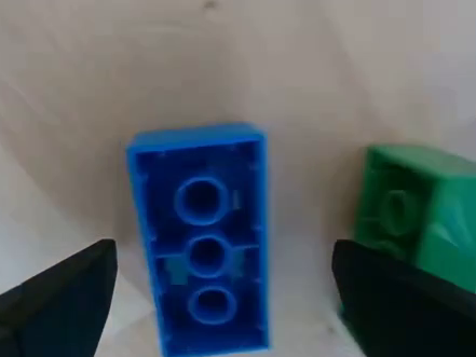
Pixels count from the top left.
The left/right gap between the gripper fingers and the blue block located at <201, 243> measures 0.009 m left.
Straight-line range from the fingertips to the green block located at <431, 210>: 0.054 m.
